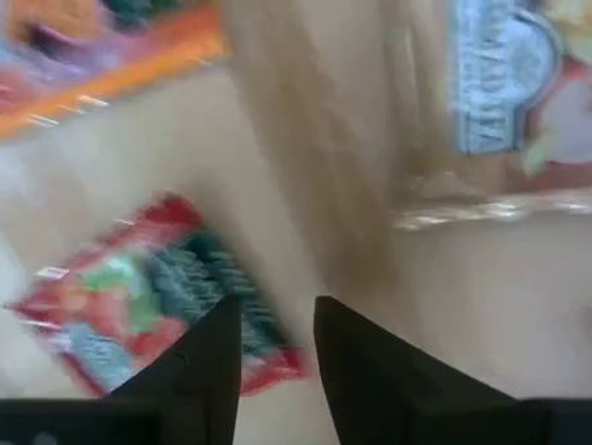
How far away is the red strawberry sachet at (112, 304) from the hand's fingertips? Around 54 millimeters to the red strawberry sachet.
